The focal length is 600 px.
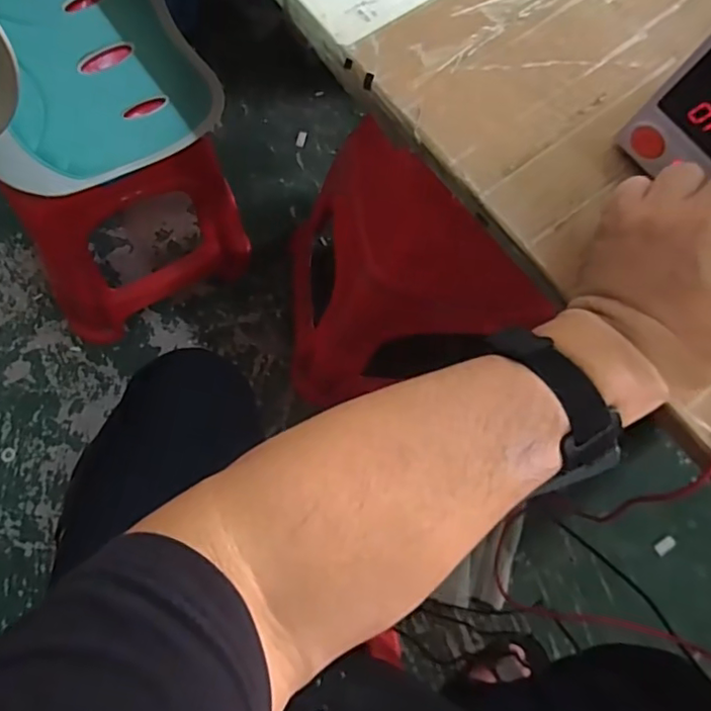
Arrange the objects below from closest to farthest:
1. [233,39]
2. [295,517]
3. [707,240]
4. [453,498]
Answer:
[295,517] < [453,498] < [707,240] < [233,39]

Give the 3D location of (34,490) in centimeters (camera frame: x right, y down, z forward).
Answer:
(-56.4, 23.6, 99.7)

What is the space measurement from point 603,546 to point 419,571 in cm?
98.4

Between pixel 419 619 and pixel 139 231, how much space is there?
87.2cm

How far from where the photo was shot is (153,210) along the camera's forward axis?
1.139m

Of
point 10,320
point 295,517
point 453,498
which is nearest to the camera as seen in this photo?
point 295,517

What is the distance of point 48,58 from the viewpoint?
0.694 metres

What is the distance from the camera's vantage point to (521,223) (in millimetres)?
414

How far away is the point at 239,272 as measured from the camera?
112.8 centimetres

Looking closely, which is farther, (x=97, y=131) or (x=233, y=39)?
(x=233, y=39)

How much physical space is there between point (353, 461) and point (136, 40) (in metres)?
0.716

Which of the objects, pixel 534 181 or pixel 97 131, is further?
pixel 97 131

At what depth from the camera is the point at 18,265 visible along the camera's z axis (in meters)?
1.081

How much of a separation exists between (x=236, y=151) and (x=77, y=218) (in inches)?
21.74

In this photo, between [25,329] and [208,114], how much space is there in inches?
24.62

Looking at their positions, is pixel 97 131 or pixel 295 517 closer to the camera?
pixel 295 517

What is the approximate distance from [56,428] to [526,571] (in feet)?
2.789

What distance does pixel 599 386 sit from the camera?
0.316 meters

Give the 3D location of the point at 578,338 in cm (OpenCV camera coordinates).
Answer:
(10.9, -1.1, 32.5)

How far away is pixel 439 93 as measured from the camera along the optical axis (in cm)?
42.6

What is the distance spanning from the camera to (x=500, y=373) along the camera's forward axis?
0.311 meters

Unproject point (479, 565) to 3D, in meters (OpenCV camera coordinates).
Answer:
(0.195, 0.342, 1.078)

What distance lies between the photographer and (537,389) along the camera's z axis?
0.307 metres
